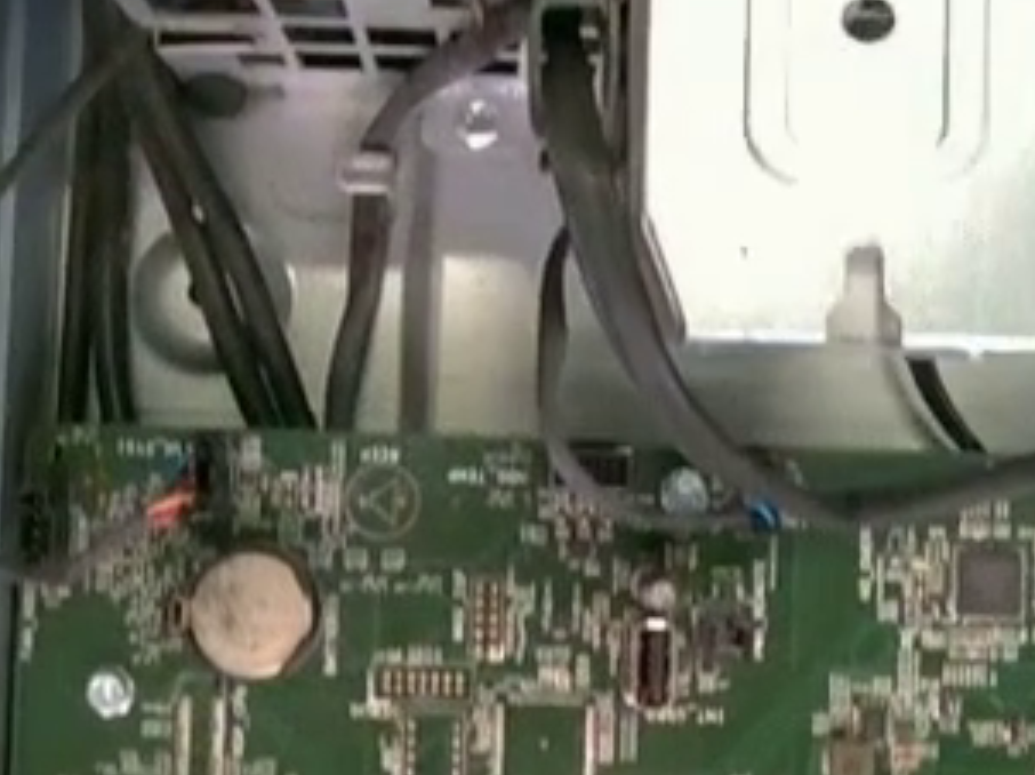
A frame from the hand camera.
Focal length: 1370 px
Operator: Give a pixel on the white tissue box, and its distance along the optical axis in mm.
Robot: No white tissue box in view, so I can't say.
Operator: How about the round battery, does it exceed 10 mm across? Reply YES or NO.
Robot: YES.
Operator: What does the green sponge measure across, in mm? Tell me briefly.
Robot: The camera can't see the green sponge from here.
